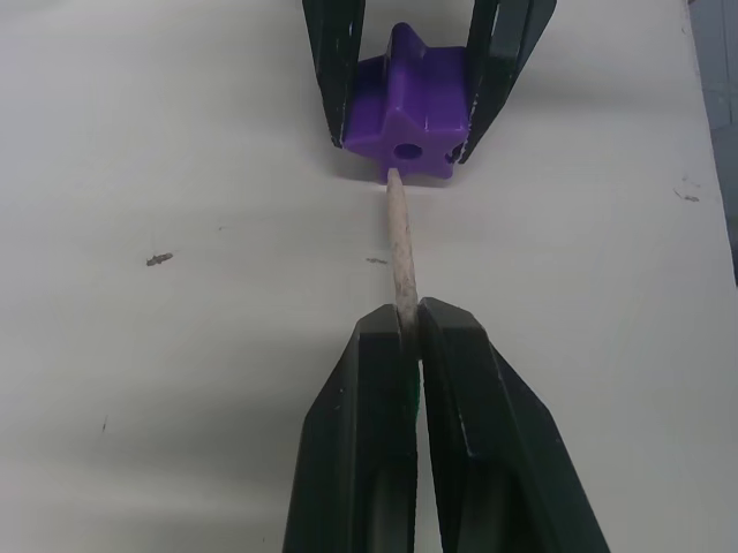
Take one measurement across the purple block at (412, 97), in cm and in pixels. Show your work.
Physical size ~ 3.4 cm
Opposite edges: (399, 171), (423, 44)
Apparent size = sqrt((423 - 399)**2 + (171 - 44)**2) = 129 px
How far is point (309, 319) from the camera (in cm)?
12.0
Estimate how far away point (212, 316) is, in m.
0.121
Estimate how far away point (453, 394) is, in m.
0.065
